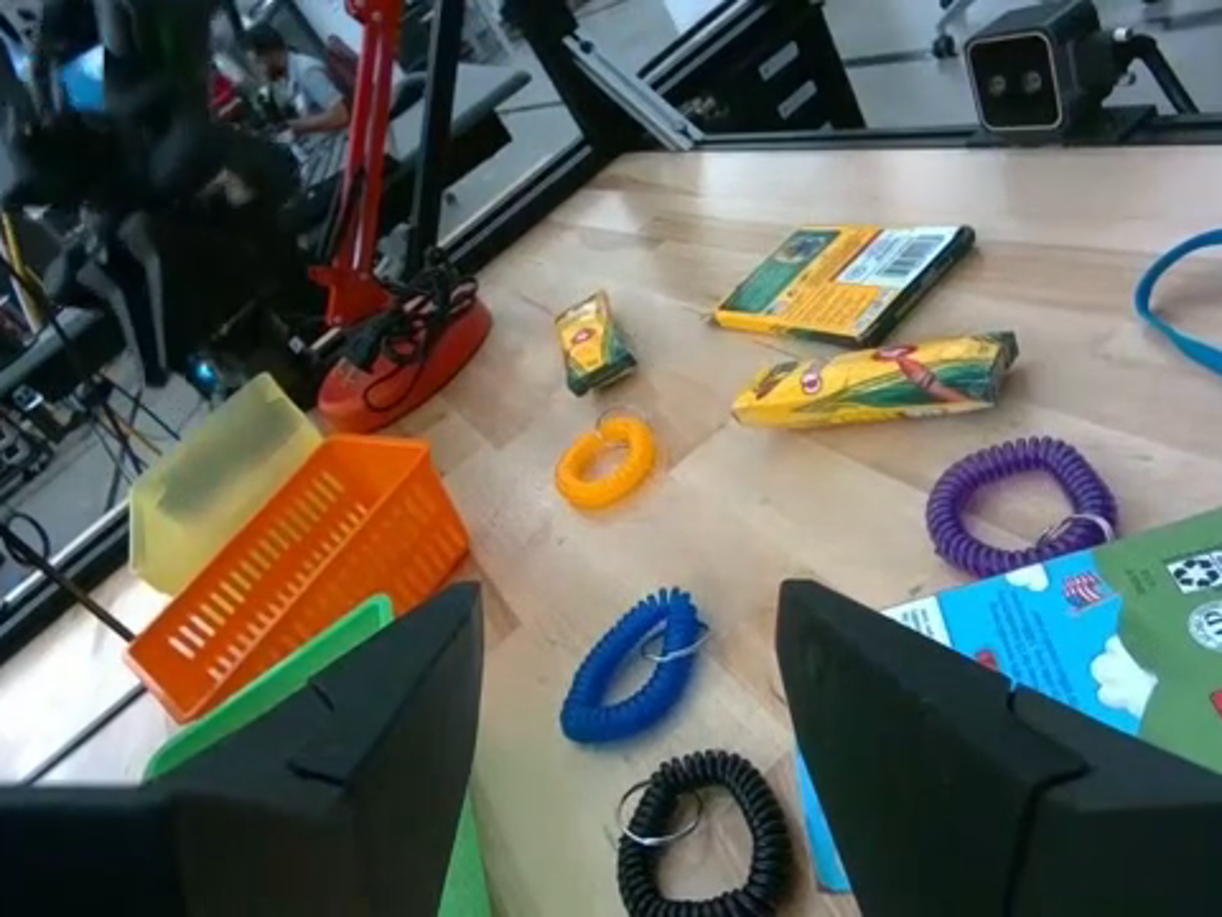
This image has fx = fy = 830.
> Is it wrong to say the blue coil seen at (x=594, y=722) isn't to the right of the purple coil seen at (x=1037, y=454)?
no
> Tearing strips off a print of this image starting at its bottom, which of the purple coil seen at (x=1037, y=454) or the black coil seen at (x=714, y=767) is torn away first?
the black coil
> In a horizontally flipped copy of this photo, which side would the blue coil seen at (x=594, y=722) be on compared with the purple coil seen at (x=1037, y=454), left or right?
right
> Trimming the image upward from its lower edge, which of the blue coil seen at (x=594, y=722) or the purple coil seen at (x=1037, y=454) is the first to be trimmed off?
the blue coil
